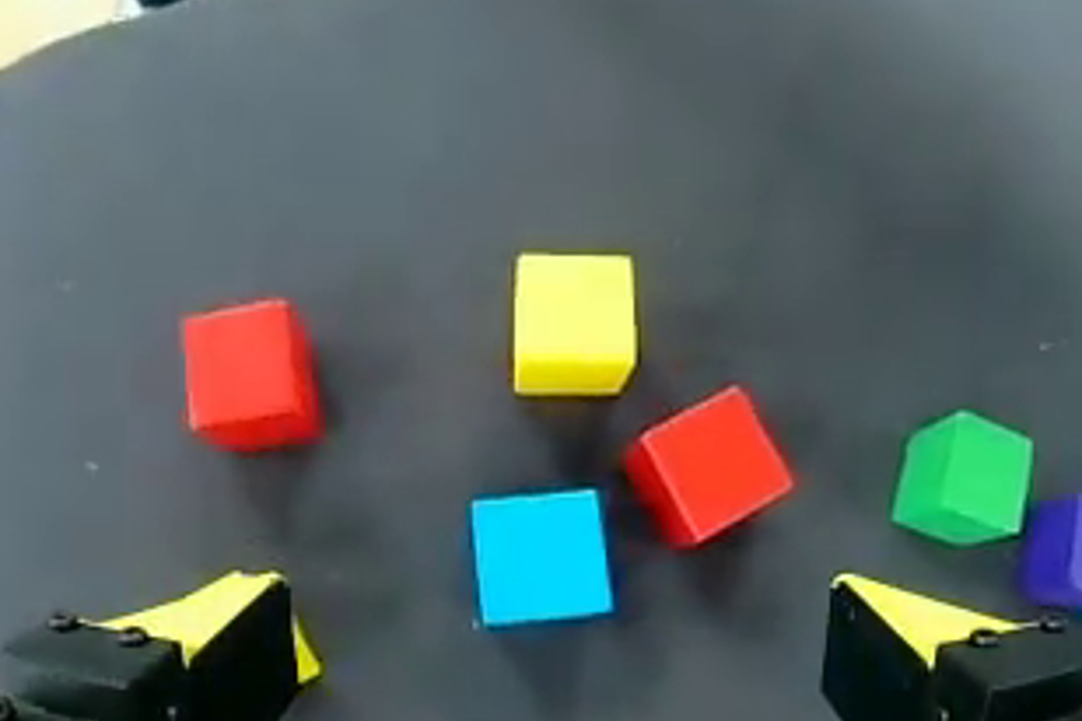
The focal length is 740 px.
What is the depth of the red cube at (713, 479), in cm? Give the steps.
True size ≈ 3.1 cm
Edge pixels: (676, 415), (737, 521)
Apparent size = √((737 − 676)² + (521 − 415)²) = 122 px
Depth = focal length × true size / apparent size = 740 × 3.1 / 122 = 18.8 cm
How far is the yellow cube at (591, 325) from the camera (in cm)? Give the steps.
True size ≈ 3.0 cm
Edge pixels: (516, 325), (635, 325)
Apparent size = 635 − 516 = 119 px
Depth = focal length × true size / apparent size = 740 × 3.0 / 119 = 18.7 cm
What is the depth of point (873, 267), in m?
0.24
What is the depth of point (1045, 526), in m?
0.20
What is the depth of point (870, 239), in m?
0.25
